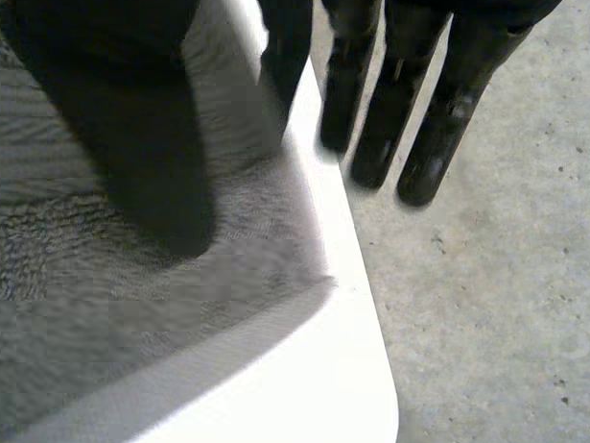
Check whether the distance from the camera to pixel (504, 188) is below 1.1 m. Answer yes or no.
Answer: yes
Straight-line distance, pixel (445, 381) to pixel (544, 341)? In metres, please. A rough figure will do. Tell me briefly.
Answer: My estimate is 0.14 m.
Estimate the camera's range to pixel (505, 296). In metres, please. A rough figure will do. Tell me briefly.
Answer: Close to 0.49 m.
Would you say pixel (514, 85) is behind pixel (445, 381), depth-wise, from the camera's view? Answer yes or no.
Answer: no
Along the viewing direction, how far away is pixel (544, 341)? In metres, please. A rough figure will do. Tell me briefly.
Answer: That's 0.48 m.
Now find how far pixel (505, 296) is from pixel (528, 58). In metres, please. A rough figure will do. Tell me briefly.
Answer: Somewhere around 0.29 m.
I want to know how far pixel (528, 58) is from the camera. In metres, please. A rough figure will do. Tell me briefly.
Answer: 0.45 m or so.
